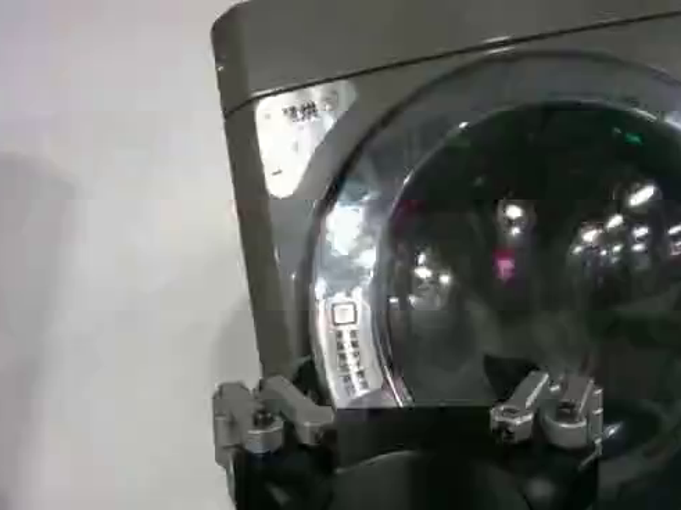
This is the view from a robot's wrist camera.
Prompt: How far off is the point at [425, 279] from whoever took this picture?
Response: Approximately 19.9 in.

Prompt: Give me the range from the camera to the point at [637, 397].
Response: The point at [637, 397] sits about 19.1 in away.

Prompt: How far from the camera would you say the point at [200, 196] is?
Response: About 51.7 in.

Prompt: distance from the point at [651, 477] to the point at [88, 279]?
Response: Estimated: 52.5 in.

Prompt: Tell me how far into the scene the point at [203, 480] sits, measured from the camera.
Response: 45.6 in from the camera.

Prompt: Need to know how much deeper the point at [88, 279] is than the point at [371, 369].
Response: The gap is 33.6 in.

